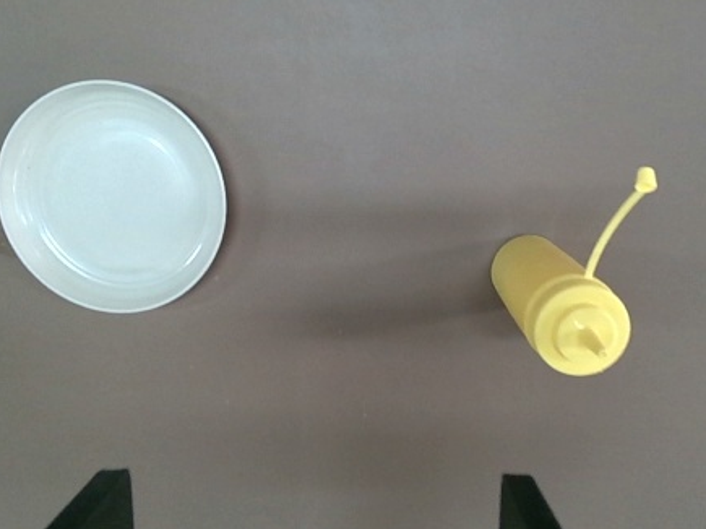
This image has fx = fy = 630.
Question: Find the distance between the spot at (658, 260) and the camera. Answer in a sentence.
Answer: The distance between the lens and the spot at (658, 260) is 54.9 cm.

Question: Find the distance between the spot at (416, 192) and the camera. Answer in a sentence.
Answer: The distance between the lens and the spot at (416, 192) is 54.4 cm.

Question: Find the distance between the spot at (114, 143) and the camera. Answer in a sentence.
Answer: The distance between the lens and the spot at (114, 143) is 53.9 cm.

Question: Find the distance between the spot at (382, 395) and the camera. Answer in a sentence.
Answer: The distance between the lens and the spot at (382, 395) is 59.2 cm.

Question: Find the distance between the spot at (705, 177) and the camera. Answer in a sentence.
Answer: The distance between the lens and the spot at (705, 177) is 53.1 cm.

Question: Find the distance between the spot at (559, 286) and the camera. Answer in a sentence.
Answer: The distance between the lens and the spot at (559, 286) is 40.1 cm.

